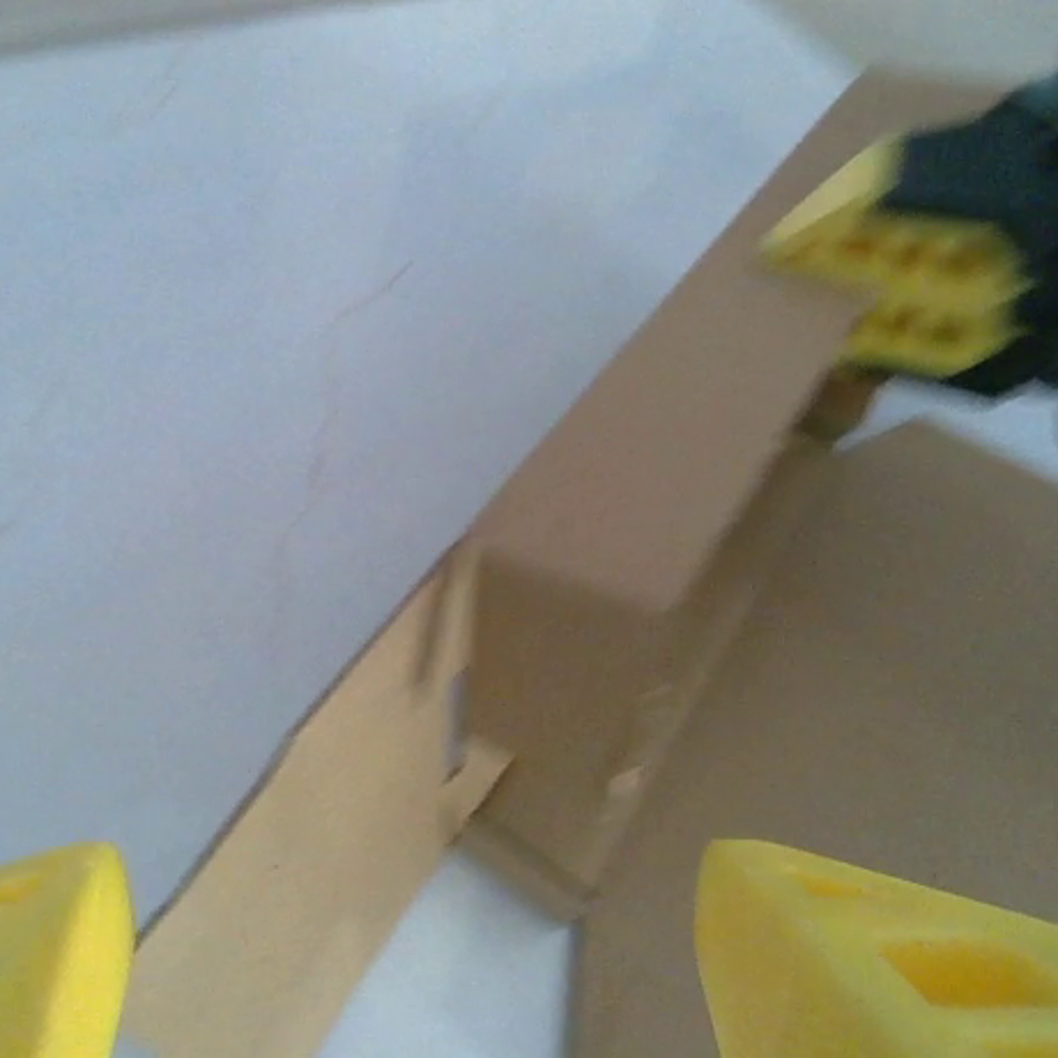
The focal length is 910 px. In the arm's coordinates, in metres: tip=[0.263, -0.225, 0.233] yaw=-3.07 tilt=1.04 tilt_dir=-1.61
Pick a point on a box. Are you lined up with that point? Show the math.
Box: pixel (891, 615)
Going straight down, the gripper lands at: (286, 1039)
Offset right in the picture ~ 0.255 m
Offset up in the picture ~ 0.170 m
Picture right, in the arm's axes = (cos(yaw), sin(yaw)) = (cos(-3.07), sin(-3.07)) = (-0.997, -0.072)
Picture up, in the arm's axes = (-sin(yaw), cos(yaw)) = (0.072, -0.997)
Move = offset right * picture right + offset up * picture up = 0.255 * (-0.997, -0.072) + 0.170 * (0.072, -0.997) = (-0.242, -0.188) m
New position = tip + move = (0.263, -0.225) + (-0.242, -0.188) = (0.021, -0.413) m
Length of the move = sqrt((-0.242)**2 + (-0.188)**2) = 0.306 m
Lined up (within 0.02 m)? 0.306 >= 0.02, so no
